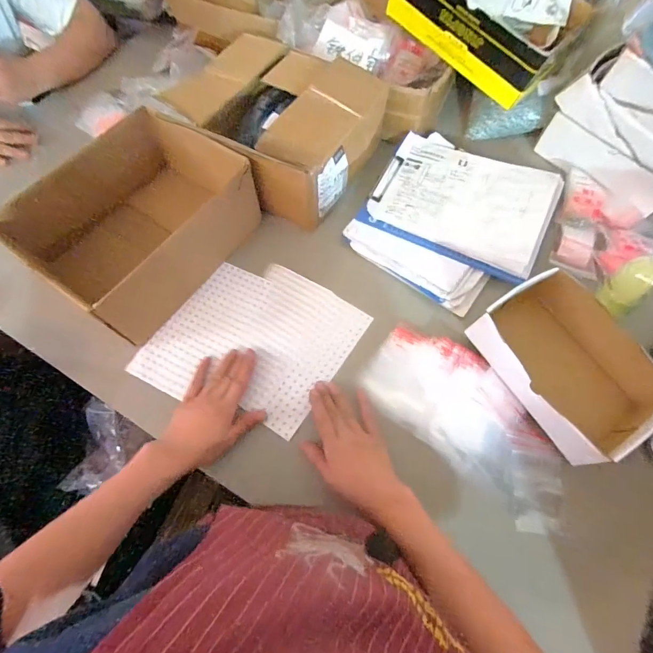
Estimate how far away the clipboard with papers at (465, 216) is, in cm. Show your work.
Endpoints: (385, 169), (546, 232)
Actual span ≈ 30.8 cm
Span in the image = √((546 − 385)² + (232 − 169)²) = 173 px
Focal length ≈ 370 px
Depth = focal length × actual span ÷ span in the image = 370 × 30.8 ÷ 173 = 65.9 cm
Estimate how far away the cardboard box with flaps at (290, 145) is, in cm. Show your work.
Endpoints: (189, 76), (323, 219)
Actual span ≈ 35.1 cm
Span in the image = √((323 − 189)² + (219 − 76)²) = 196 px
Depth = focal length × actual span ÷ span in the image = 370 × 35.1 ÷ 196 = 66.3 cm
